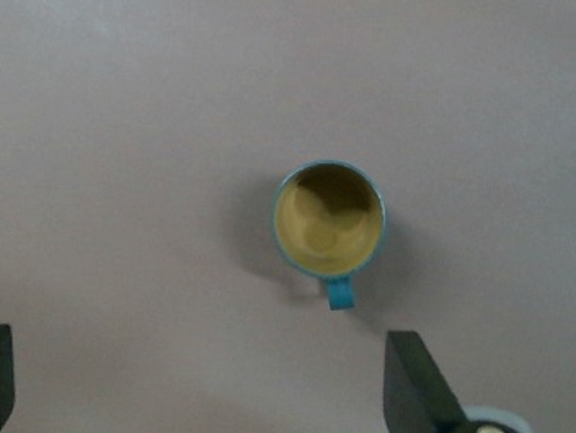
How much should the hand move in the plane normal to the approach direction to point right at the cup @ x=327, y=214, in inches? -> Move the gripper 3.0 inches right and 1.4 inches down.
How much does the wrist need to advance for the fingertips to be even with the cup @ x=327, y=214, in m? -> I'd say 0.317 meters.
